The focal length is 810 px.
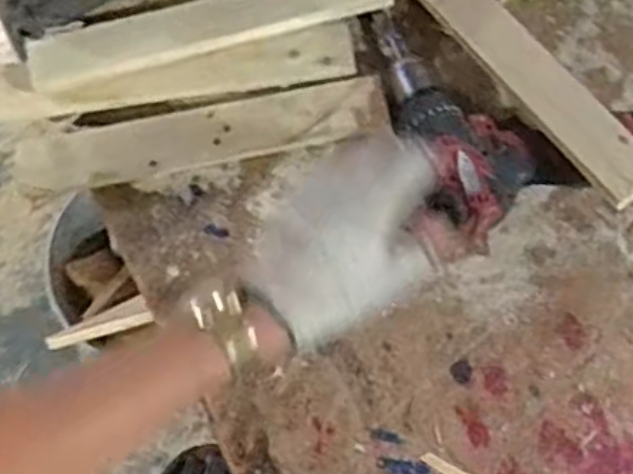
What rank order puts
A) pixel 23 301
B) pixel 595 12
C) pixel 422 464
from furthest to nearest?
pixel 23 301 → pixel 595 12 → pixel 422 464

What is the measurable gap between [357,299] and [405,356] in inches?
5.86

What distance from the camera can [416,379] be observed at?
24.02 inches

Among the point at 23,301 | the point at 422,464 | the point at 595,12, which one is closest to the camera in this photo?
the point at 422,464

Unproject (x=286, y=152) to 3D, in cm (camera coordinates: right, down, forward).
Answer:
(-2.3, -6.7, 64.3)

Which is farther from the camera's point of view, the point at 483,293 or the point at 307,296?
the point at 483,293

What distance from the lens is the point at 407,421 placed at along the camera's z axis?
0.61 m

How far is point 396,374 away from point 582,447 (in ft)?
0.49

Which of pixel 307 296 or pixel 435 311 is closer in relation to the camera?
pixel 307 296

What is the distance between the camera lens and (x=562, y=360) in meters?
0.61

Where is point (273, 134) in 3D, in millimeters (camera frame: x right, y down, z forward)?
(-33, -80, 642)

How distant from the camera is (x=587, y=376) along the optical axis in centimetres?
60.3

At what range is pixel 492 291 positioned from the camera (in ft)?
2.04

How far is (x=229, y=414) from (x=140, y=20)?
314 mm

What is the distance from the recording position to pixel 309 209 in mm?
476

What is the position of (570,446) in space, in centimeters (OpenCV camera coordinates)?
(19.0, 15.7, 59.4)

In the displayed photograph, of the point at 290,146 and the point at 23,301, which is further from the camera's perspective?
the point at 23,301

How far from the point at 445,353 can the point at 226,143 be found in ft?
0.78

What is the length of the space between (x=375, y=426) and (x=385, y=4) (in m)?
0.33

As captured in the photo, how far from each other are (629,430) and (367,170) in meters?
0.29

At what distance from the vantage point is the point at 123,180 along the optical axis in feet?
2.12

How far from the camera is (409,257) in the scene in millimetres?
496

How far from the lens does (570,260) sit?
0.62 meters
